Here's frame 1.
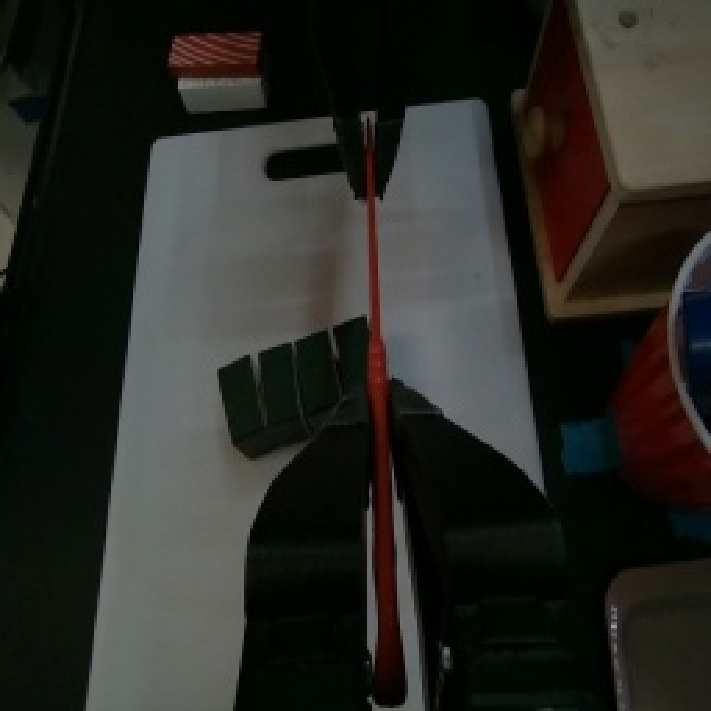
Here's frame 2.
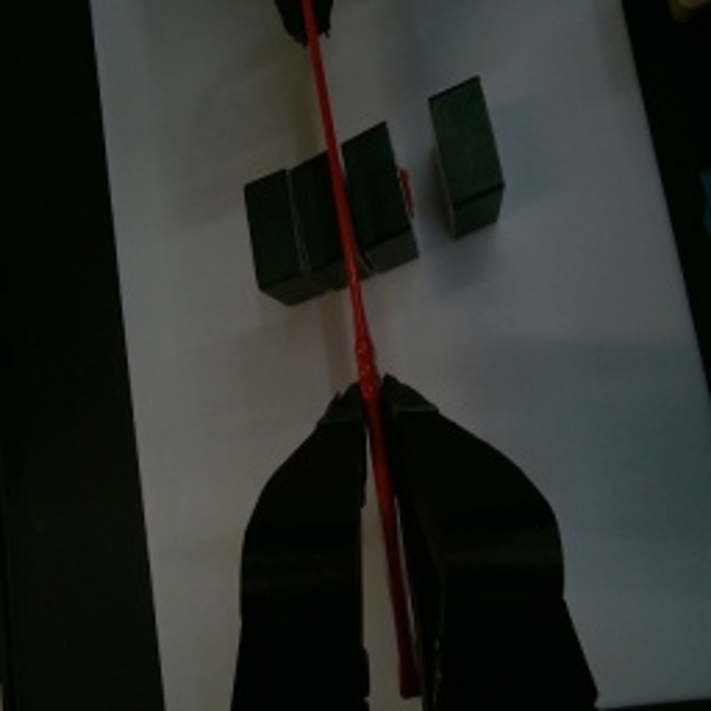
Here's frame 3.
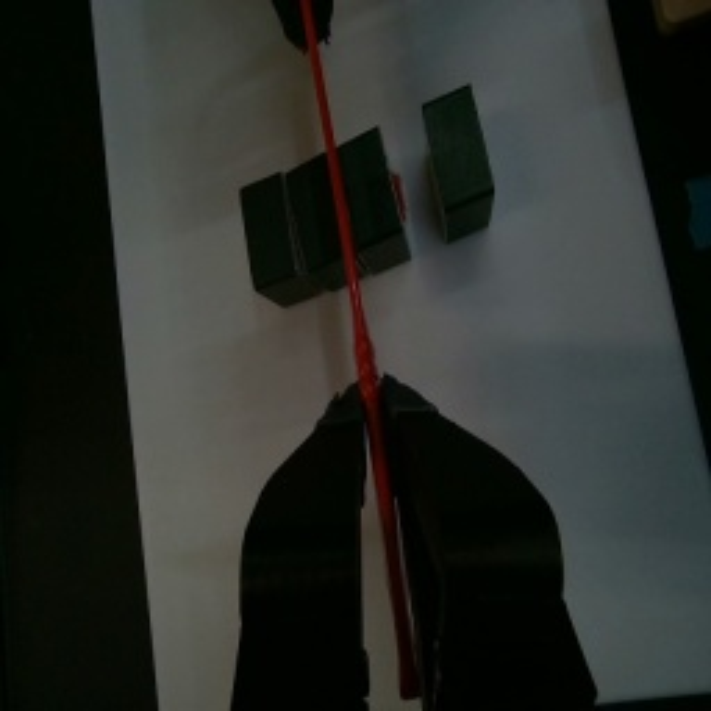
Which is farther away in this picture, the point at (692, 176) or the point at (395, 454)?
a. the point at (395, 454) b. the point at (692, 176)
b
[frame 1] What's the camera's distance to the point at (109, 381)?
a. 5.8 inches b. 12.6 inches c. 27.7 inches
b
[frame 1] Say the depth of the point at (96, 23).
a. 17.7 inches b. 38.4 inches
a
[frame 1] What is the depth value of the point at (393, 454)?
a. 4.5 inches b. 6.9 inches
a
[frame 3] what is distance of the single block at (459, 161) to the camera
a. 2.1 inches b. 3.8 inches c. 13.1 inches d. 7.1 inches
d
